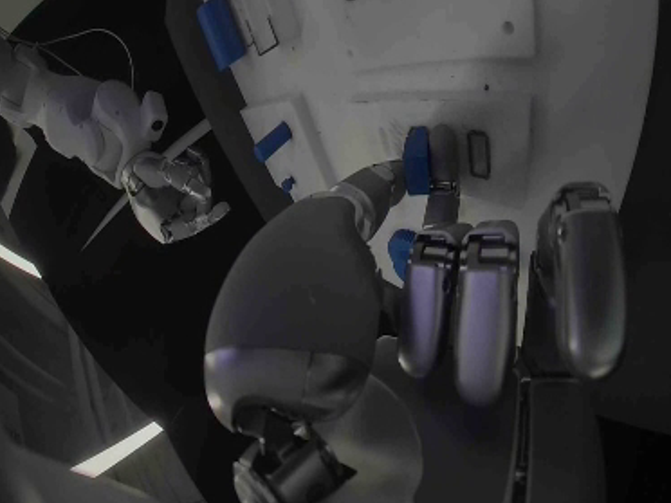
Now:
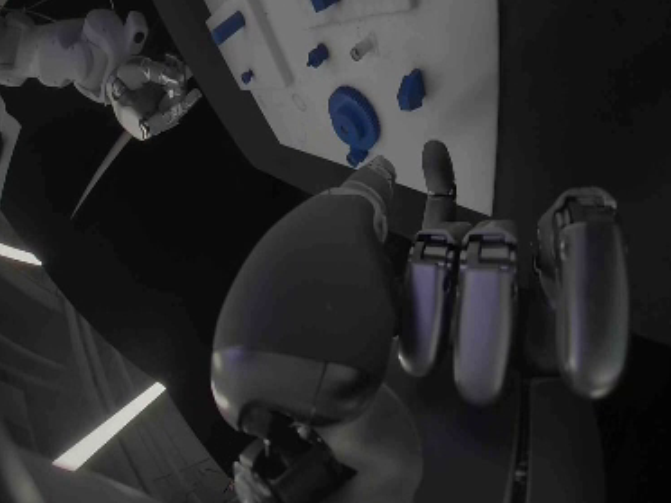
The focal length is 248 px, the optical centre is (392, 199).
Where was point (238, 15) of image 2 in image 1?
[284, 127]
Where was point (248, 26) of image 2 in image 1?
[295, 139]
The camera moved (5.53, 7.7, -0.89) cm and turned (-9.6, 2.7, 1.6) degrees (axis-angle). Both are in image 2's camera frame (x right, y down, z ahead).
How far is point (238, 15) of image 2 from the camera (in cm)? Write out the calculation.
In image 1: (284, 127)
Lens distortion: too large to triangulate
Depth ~ 21.8 cm
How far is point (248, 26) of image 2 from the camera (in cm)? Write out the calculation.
In image 1: (295, 139)
Lens distortion: too large to triangulate
Depth ~ 23.1 cm
